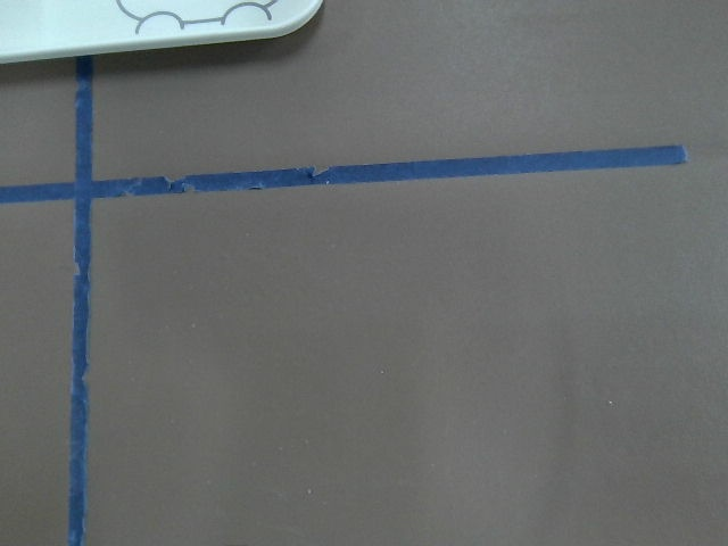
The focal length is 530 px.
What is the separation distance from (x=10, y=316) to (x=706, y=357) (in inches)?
14.62

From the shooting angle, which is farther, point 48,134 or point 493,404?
point 48,134

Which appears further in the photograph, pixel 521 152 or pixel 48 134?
pixel 48 134

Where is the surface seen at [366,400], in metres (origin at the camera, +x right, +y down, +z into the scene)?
(0.001, 0.068, 0.275)

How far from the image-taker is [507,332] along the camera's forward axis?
27.3cm

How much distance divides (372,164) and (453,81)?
0.063 meters

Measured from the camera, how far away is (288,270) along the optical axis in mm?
284

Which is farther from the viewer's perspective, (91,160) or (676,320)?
(91,160)

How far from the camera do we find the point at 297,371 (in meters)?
0.279

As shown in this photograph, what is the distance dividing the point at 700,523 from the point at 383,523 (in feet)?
0.512

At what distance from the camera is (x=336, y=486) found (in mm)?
272

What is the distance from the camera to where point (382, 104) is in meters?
0.288

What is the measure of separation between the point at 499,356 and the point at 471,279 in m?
0.042

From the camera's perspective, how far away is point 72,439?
11.17 inches

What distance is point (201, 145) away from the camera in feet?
0.961

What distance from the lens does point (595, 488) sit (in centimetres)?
26.3

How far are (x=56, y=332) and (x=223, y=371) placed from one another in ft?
0.318

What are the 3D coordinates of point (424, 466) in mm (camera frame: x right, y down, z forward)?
(30, 100, 270)

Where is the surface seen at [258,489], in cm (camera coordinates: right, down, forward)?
(-5.6, 11.4, 27.5)

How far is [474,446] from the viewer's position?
0.269 m

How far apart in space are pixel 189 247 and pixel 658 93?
0.867 ft
